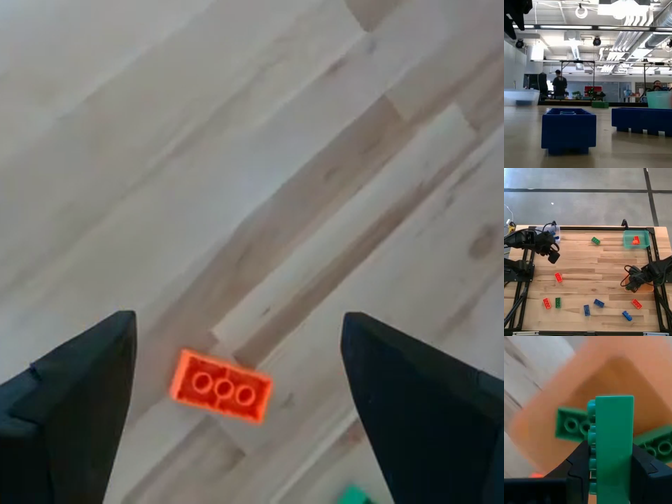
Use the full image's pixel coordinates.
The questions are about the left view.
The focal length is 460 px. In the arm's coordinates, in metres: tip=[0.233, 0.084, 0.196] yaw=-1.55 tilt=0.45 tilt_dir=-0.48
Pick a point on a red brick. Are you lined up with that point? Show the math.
Red brick: at (221, 388)
Spot straight below the gripper: (151, 296)
Offset right in the picture ≈ 0.047 m
Offset up in the picture ≈ -0.064 m
Picture right, in the arm's axes = (cos(yaw), sin(yaw)) = (cos(-1.55), sin(-1.55)) = (0.021, -1.000)
Picture up, in the arm's axes = (-sin(yaw), cos(yaw)) = (1.000, 0.021)
Move = offset right * picture right + offset up * picture up = 0.047 * (0.021, -1.000) + (-0.064) * (1.000, 0.021) = (-0.063, -0.048) m
Target = tip + move = (0.233, 0.084) + (-0.063, -0.048) = (0.170, 0.036) m
Length of the move = sqrt((-0.063)^2 + (-0.048)^2) = 0.079 m
Lined up (within 0.02 m)? 0.079 >= 0.02, so no
